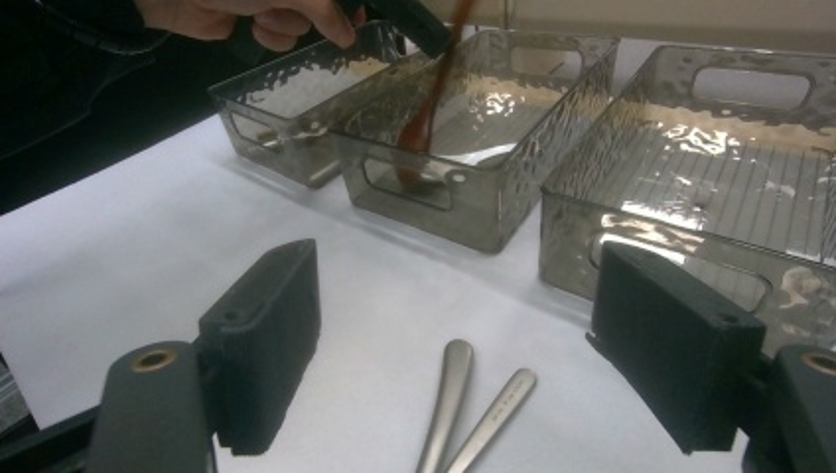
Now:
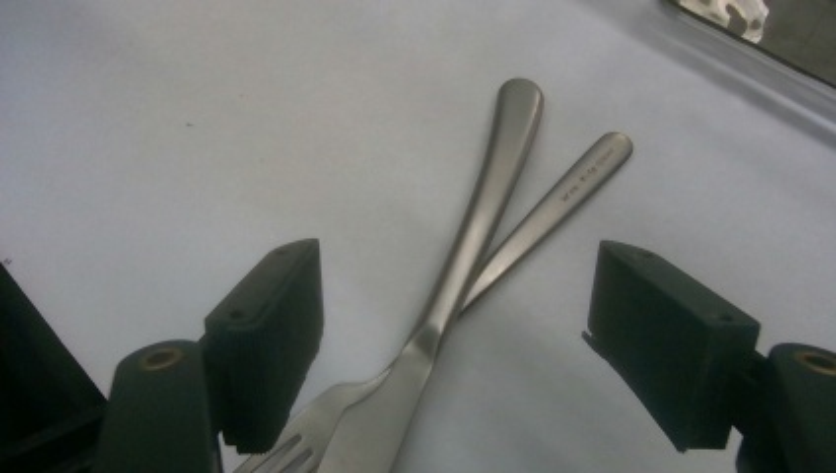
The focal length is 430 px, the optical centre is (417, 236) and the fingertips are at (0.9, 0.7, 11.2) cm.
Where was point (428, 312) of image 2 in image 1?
out of view
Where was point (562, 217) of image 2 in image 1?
[495, 433]
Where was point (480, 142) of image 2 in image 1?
[434, 383]
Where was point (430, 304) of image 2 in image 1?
out of view
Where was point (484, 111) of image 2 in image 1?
[436, 363]
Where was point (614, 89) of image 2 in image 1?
[519, 339]
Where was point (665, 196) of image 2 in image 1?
[565, 409]
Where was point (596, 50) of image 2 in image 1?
[505, 315]
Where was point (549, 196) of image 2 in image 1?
[484, 417]
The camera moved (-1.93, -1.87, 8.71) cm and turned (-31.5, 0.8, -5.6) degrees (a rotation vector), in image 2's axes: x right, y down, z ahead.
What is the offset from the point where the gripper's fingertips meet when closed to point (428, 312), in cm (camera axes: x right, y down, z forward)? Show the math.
Match in image 1: out of view, so can't triangulate
Estimated depth: about 14.8 cm
Right of the camera = (x - centre x) * depth / focal length = (428 - 417) * 14.8 / 430 = 0.4 cm
Down from the camera = (y - centre y) * depth / focal length = (312 - 236) * 14.8 / 430 = 2.6 cm
Offset = (right, down, depth) - fingertips = (0.4, 2.6, 14.8) - (0.9, 0.7, 11.2) = (-0.5, 1.9, 3.6) cm
Between the fingers? no
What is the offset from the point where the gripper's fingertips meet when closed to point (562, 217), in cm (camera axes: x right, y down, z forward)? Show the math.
Match in image 1: (495, 433)
Lens distortion: small
Corrected for the turn = (495, 433) rotated by (31.5, -0.8, 5.6) degrees = (475, 190)
Parallax in x = 475 - 562 = -87 px
Pixels from centre = 475 - 417 = 58 px
Depth = (focal length * move right - pixels from centre * move ahead) / parallax = (430 * (-1.93) - 58 * 8.71) / (-87) = (-829.9 - 505.18) / (-87) = -1335.08 / (-87) = 15.3 cm
Right of the camera = (x - centre x) * depth / focal length = (562 - 417) * 15.3 / 430 = 5.2 cm
Down from the camera = (y - centre y) * depth / focal length = (217 - 236) * 15.3 / 430 = -0.7 cm
Offset = (right, down, depth) - fingertips = (5.2, -0.7, 15.3) - (0.9, 0.7, 11.2) = (4.3, -1.4, 4.1) cm
Between the fingers? no
